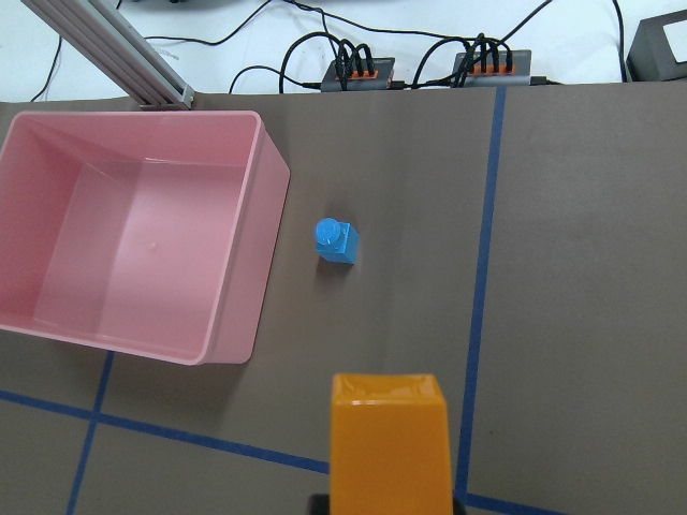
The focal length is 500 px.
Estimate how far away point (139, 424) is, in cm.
52.4
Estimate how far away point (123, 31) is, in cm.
50.7
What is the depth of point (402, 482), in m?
0.136
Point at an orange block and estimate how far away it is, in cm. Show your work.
Location: (390, 467)
Edge pixels: (331, 444), (448, 444)
Size in the image = 448 - 331 = 117 px
Actual size: about 3.2 cm
Depth = focal length * actual size / size in the image = 500 * 3.2 / 117 = 13.7 cm
